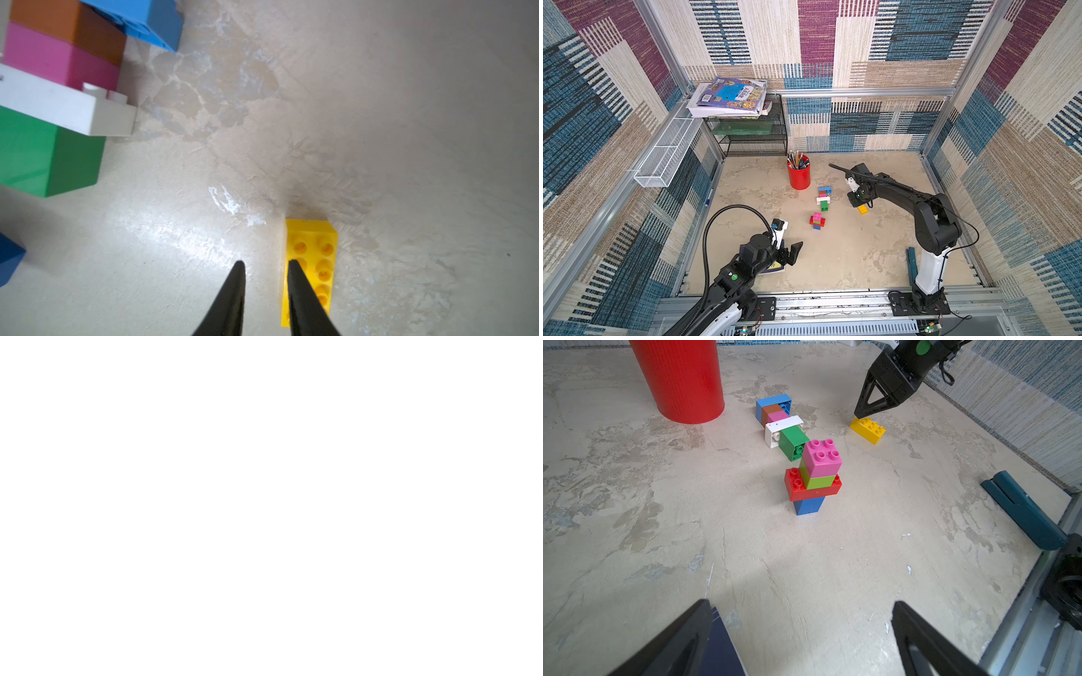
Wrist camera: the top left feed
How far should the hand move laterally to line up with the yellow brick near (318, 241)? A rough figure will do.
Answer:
Right 32 mm.
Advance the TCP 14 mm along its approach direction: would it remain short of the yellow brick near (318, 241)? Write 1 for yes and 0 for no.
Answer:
1
